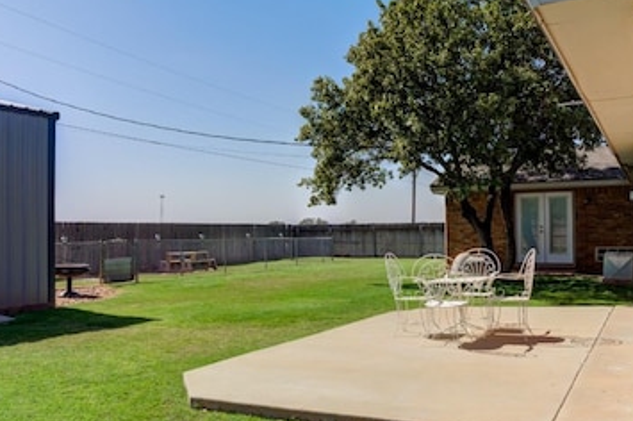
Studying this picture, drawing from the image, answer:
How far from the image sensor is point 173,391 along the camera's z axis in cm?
497

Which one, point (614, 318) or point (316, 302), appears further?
point (316, 302)

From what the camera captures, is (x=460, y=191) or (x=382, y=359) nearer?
(x=382, y=359)

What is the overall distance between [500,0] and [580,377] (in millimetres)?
11812

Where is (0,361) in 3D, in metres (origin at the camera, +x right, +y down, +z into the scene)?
(-3.31, 1.58, 6.49)

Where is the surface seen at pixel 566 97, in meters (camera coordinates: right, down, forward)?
(5.68, -2.57, 14.04)

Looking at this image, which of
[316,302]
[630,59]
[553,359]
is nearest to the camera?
[630,59]

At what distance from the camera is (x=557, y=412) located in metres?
3.91

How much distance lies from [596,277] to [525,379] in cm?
1182

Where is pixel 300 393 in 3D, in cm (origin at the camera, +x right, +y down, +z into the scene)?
(-12, 135, 457)

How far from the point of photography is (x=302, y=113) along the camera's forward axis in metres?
17.3

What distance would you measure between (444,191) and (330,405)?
12058mm

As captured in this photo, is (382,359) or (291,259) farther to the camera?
(291,259)

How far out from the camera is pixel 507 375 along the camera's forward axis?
497 centimetres

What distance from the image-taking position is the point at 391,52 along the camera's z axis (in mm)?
15016

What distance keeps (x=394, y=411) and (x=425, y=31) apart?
12.1m

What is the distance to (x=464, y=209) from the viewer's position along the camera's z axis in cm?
1588

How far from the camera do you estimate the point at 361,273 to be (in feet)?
59.9

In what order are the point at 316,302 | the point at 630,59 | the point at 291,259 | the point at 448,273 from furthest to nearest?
the point at 291,259 → the point at 316,302 → the point at 448,273 → the point at 630,59

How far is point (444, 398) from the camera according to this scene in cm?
433

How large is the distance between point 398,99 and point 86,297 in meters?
8.48

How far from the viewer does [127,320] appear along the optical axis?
383 inches

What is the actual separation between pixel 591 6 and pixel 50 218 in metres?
10.9
